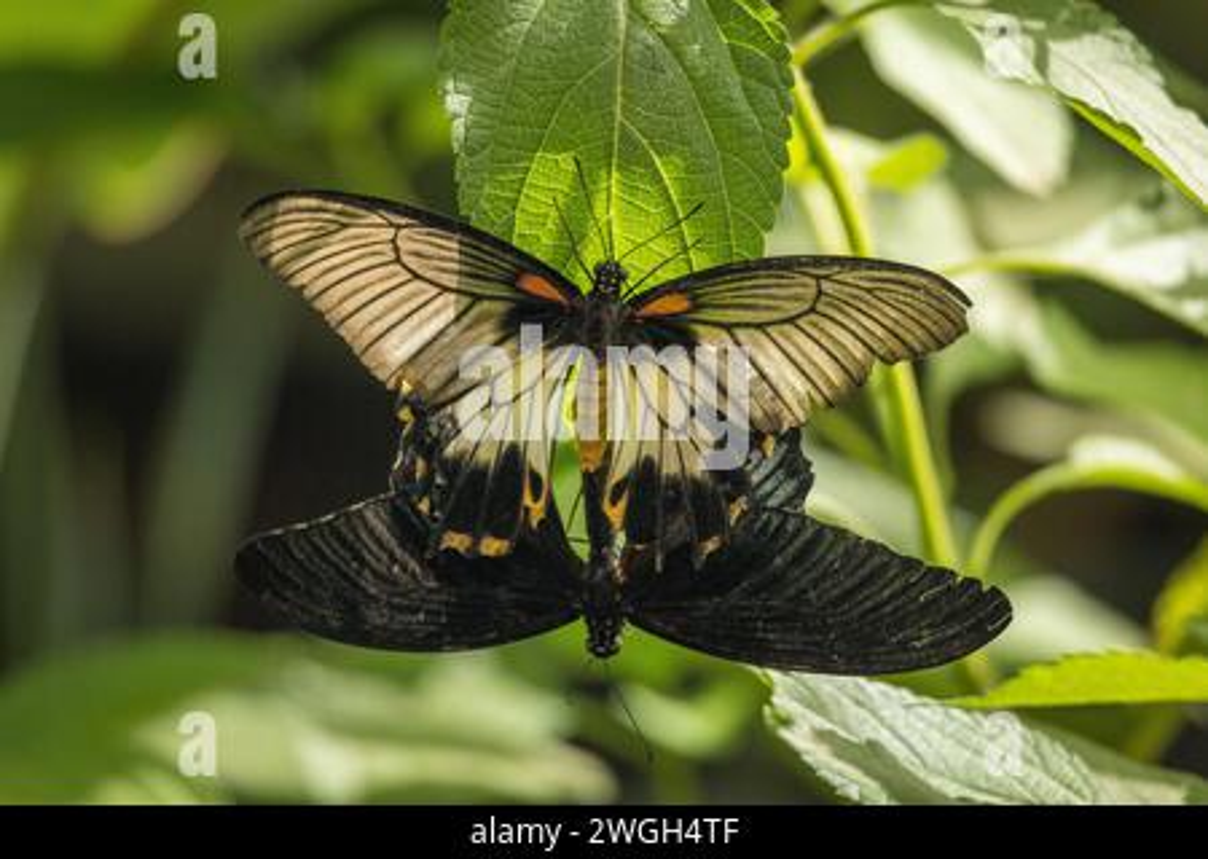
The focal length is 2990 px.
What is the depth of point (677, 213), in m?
0.440
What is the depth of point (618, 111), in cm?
44.4
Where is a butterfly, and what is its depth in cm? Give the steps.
Pixel: (677, 597)
Edges: (237, 565), (1005, 602)
Size in the image = sqrt((1005 - 237)^2 + (602 - 565)^2) = 769 px
Real size ≈ 11.4 cm
Depth = focal length * real size / size in the image = 2990 * 11.4 / 769 = 44.3 cm
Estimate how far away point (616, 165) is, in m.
0.441
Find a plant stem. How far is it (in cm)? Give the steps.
Pixel: (895, 379)
Edges: (798, 68), (981, 691)
Size in the image = sqrt((981 - 798)^2 + (691 - 68)^2) = 649 px
Real size ≈ 11.4 cm
Depth = focal length * real size / size in the image = 2990 * 11.4 / 649 = 52.5 cm
